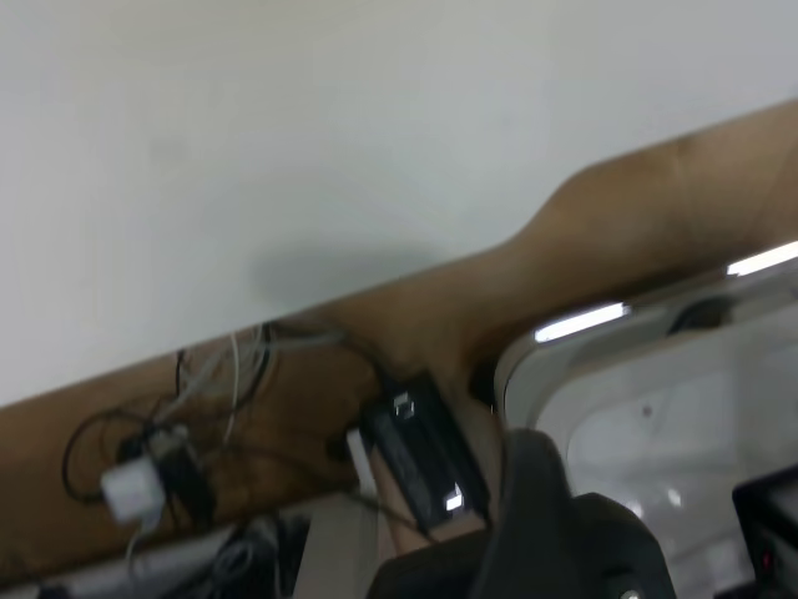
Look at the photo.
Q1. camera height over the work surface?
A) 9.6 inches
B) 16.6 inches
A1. B

